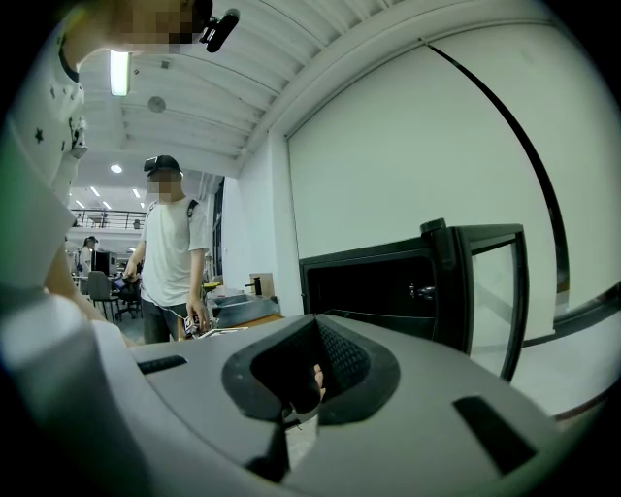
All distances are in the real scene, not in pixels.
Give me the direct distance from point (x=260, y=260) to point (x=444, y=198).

158.5 cm.

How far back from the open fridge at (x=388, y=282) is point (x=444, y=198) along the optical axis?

24.6 cm.

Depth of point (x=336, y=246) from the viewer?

108.4 cm.

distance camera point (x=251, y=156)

195.8 cm.

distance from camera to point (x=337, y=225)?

108.4 cm.

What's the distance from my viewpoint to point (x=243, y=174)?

218.1 cm.

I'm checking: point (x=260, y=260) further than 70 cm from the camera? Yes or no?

Yes.

